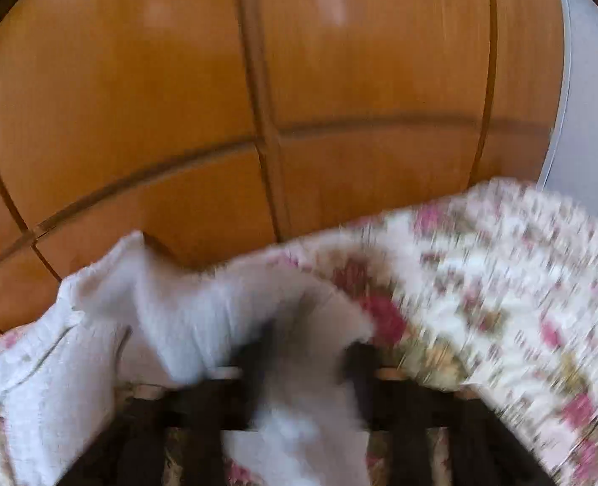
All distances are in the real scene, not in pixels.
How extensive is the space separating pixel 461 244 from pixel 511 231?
101mm

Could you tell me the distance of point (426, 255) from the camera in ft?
0.861

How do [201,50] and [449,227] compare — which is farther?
[449,227]

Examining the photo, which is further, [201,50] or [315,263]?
[315,263]

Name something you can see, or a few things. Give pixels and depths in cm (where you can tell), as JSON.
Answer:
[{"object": "wooden panelled wardrobe", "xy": [263, 106]}, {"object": "floral bedspread", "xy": [516, 300], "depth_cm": 20.7}]

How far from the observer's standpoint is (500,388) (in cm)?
14.9

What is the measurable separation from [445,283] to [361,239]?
10.5cm

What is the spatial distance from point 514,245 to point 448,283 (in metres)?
0.139

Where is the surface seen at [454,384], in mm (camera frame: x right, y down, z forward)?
(130, 115, 164)

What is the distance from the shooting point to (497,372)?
0.523 feet

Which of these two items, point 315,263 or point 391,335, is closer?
point 391,335

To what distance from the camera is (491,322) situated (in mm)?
198

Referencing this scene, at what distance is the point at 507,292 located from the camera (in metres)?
0.216

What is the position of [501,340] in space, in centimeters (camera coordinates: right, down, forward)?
(19.6, 9.0, 18.1)

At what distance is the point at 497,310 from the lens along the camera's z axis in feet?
0.675

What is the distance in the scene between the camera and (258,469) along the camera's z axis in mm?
119

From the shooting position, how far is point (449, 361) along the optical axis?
180 millimetres

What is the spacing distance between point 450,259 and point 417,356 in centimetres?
12.5
